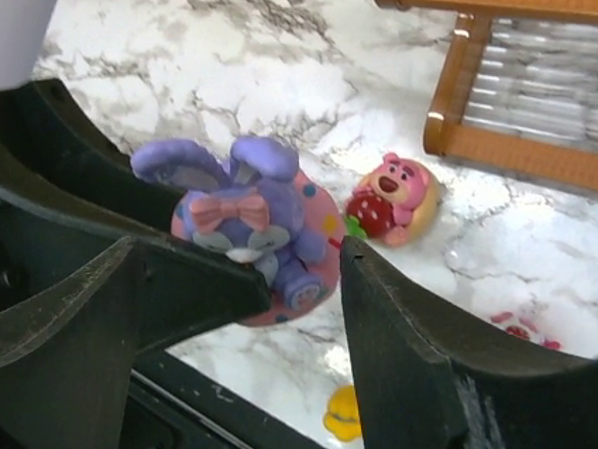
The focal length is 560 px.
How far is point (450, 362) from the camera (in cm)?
6.9
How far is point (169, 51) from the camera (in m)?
0.531
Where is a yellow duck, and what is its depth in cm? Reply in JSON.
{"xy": [342, 415], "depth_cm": 33.3}
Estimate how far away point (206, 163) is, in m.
0.135
